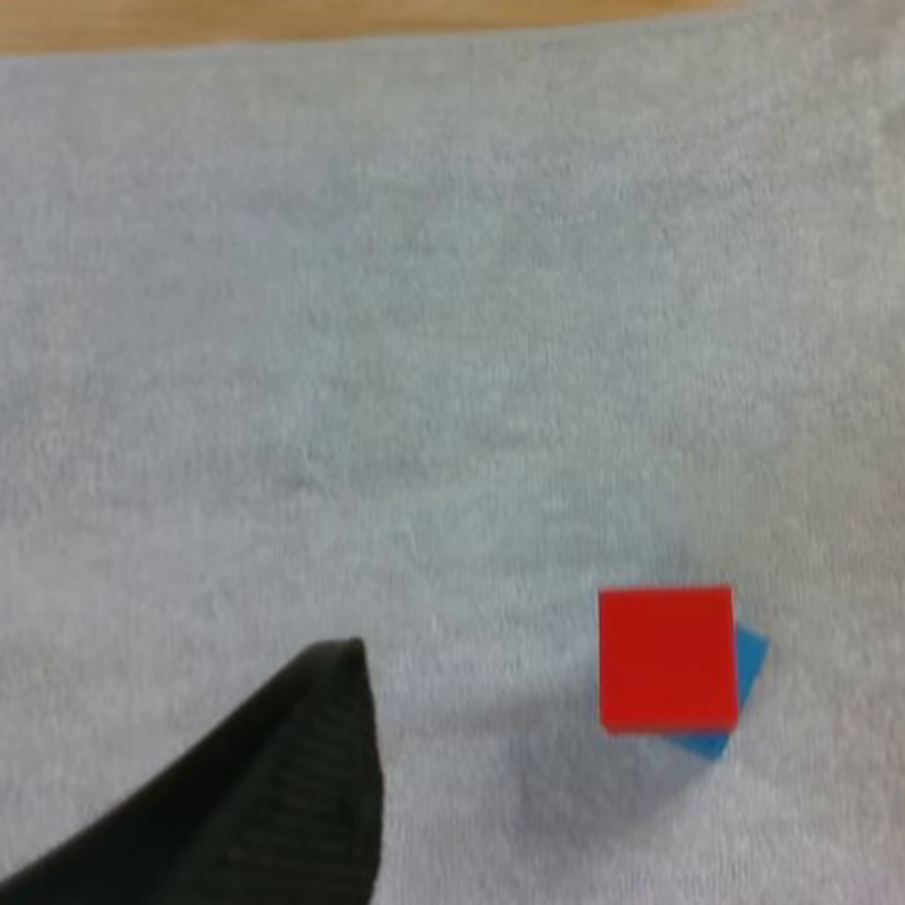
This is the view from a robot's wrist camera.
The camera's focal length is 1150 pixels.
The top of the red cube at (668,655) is 3 inches above the table.
